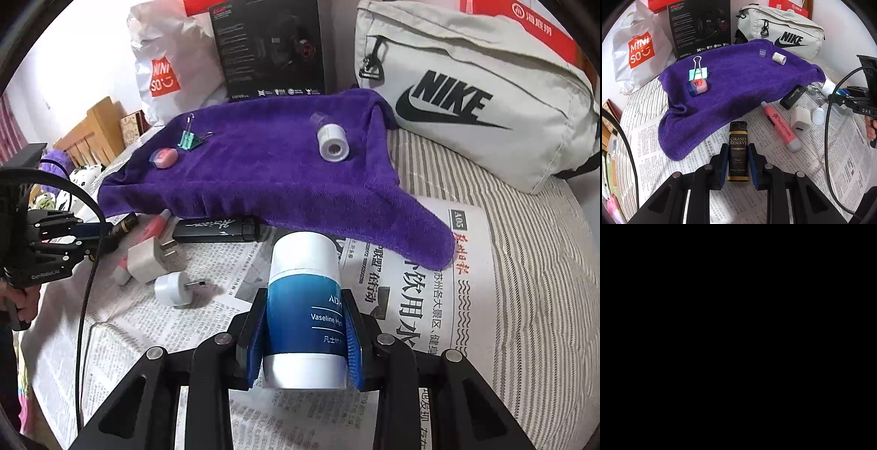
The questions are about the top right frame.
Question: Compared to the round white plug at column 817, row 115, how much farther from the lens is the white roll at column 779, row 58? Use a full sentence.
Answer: Subtracting the depth of the round white plug at column 817, row 115 from that of the white roll at column 779, row 58 gives 0.097 metres.

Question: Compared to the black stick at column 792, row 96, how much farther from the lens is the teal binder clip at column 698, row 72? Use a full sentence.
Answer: Subtracting the depth of the black stick at column 792, row 96 from that of the teal binder clip at column 698, row 72 gives 0.030 metres.

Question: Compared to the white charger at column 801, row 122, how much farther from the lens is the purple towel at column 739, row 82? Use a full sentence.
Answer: Subtracting the depth of the white charger at column 801, row 122 from that of the purple towel at column 739, row 82 gives 0.073 metres.

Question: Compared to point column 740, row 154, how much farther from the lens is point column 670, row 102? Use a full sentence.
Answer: Subtracting the depth of point column 740, row 154 from that of point column 670, row 102 gives 0.022 metres.

